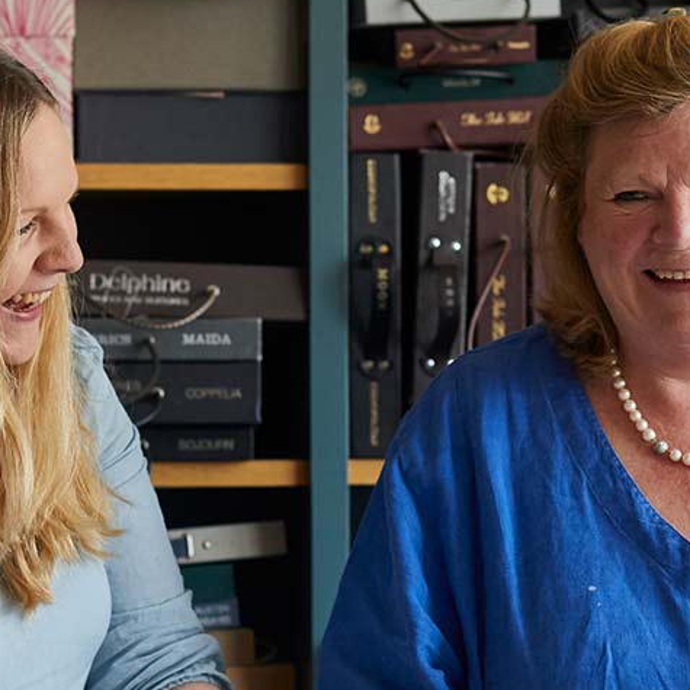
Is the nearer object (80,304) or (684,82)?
(684,82)

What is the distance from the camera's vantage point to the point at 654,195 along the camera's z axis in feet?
5.11

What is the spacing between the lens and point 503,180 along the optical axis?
2.41 m

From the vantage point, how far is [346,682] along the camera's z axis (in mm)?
1553

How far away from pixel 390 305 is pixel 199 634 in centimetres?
75

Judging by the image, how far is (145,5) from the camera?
237cm

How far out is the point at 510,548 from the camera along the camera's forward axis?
1.52 meters

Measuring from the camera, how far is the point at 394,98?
8.02ft

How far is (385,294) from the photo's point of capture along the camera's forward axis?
7.81 feet

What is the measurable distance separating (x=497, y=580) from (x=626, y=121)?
1.35 feet

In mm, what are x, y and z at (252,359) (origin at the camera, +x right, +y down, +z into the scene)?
(-120, 19, 2358)

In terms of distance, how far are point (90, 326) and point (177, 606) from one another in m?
0.70

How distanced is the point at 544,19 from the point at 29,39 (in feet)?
2.24

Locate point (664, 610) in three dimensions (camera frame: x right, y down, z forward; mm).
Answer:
(258, 214, 1456)

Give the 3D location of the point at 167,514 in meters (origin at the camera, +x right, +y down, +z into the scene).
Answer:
(-0.27, 0.26, 2.73)

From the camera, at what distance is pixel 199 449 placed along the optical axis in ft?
7.76

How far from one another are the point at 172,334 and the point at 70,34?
40 centimetres

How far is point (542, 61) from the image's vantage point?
249cm

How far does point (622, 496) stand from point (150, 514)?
48 centimetres

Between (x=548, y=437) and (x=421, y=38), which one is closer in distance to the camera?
(x=548, y=437)
